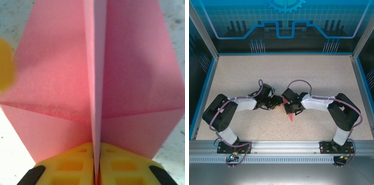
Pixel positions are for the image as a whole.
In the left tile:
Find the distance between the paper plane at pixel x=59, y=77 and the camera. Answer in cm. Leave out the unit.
8.5
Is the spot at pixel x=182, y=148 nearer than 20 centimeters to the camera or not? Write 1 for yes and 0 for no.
1
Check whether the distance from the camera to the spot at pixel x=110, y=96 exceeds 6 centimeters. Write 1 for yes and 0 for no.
1
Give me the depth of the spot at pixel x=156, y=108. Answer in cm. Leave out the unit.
8.1
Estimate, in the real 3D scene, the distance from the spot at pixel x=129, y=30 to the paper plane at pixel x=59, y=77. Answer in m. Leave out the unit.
0.045
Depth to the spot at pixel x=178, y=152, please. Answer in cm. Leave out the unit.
9.1
